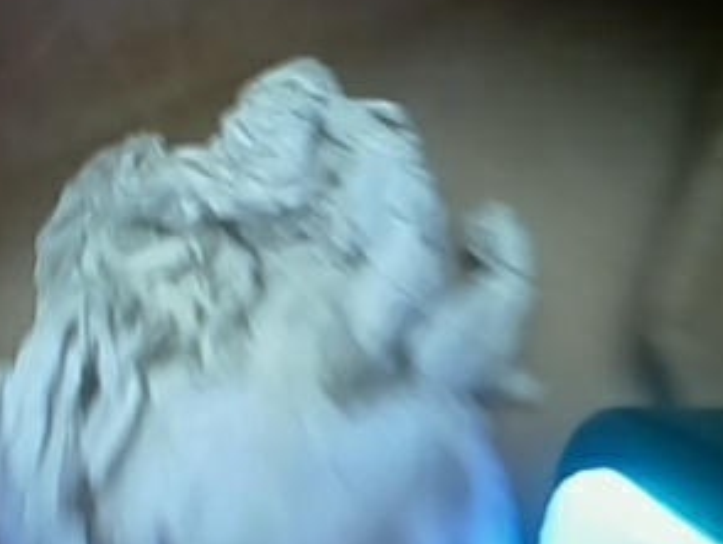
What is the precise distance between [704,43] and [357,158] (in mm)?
60

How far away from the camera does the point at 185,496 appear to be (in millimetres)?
73

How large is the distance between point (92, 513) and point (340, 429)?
0.024m

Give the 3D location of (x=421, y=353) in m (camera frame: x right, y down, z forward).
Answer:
(0.006, 0.008, 0.083)

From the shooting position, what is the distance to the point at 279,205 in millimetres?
88

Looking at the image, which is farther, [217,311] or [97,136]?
[97,136]

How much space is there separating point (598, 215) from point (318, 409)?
58mm

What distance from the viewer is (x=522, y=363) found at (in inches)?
4.42

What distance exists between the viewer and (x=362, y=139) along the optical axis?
8.9 centimetres

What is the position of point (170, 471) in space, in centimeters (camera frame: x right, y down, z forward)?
(-1.7, 1.8, 7.3)

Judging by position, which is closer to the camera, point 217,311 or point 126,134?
point 217,311

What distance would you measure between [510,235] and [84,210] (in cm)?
5.1

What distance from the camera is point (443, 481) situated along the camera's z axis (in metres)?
0.073

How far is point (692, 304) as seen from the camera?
0.112m

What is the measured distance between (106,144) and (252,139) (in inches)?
1.22

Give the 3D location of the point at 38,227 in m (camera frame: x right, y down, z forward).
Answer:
(-0.045, -0.006, 0.108)

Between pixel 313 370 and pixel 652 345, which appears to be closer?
pixel 313 370

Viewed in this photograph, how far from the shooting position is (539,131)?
11.6cm

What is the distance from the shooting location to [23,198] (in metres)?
0.106

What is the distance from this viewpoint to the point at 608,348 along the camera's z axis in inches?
4.49
